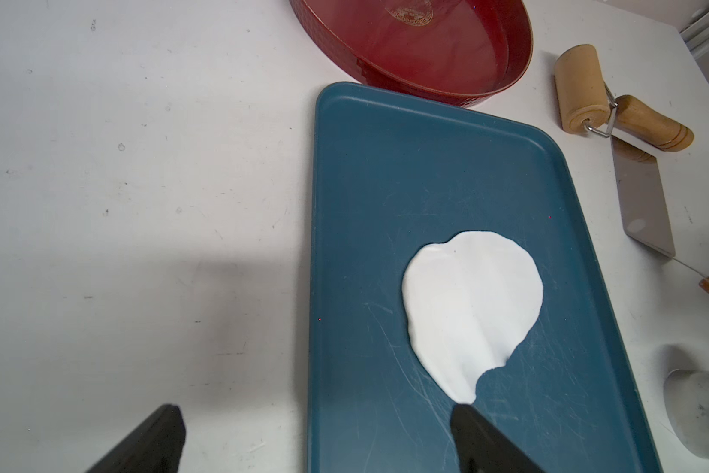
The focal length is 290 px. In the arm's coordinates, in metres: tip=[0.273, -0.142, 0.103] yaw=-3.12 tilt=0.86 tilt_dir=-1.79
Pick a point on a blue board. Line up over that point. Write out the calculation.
Blue board: pixel (402, 156)
Spot straight below the gripper: (280, 393)
Error right in the picture ≈ 0.101 m
Error up in the picture ≈ 0.178 m
Picture right, in the arm's axes = (cos(yaw), sin(yaw)) = (cos(-3.12), sin(-3.12)) = (-1.000, -0.022)
Picture up, in the arm's axes = (-sin(yaw), cos(yaw)) = (0.022, -1.000)
Move = error right × picture right + error up × picture up = 0.101 × (-1.000, -0.022) + 0.178 × (0.022, -1.000) = (-0.097, -0.180) m
New position = tip + move = (0.273, -0.142) + (-0.097, -0.180) = (0.176, -0.322) m
Distance to move = √((-0.097)² + (-0.180)²) = 0.204 m
Lined up to begin with (within 0.02 m)? 0.204 ≥ 0.02, so no
